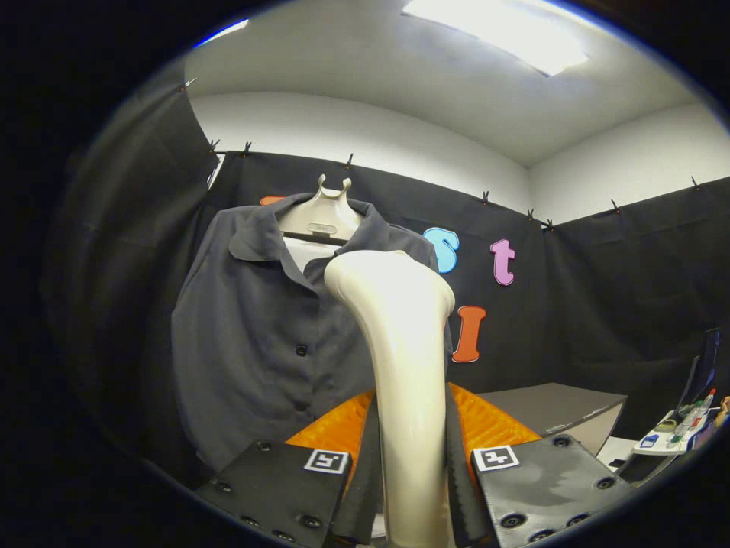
[request] What's the spatial distance between the spot at [463, 122] and the spot at [310, 185] (centimetres)? Digits only.
[reply] 208.6
[request] how far away is the spot at [463, 122] from the camera in this shot
Use centimetres. Digits only.
[reply] 209.6
[request] What is the depth value of the spot at [479, 264] (centimetres)? Digits only.
[reply] 126.7
[request] What is the depth value of the spot at [455, 334] (centimetres)? Digits only.
[reply] 115.4
[request] At what distance from the camera does the spot at [589, 252] appear (centimetres)? Digits only.
[reply] 111.8
